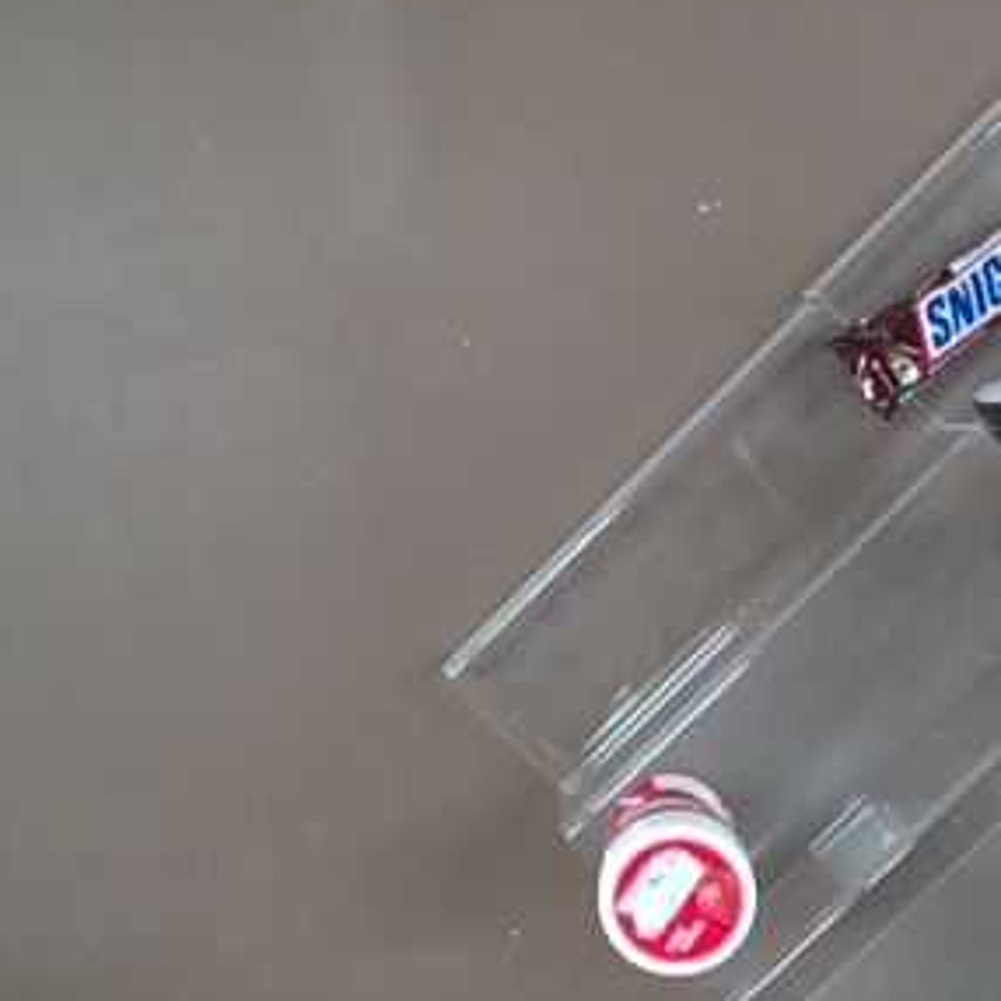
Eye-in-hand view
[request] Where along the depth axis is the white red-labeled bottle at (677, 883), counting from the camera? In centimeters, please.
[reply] 43.2 cm
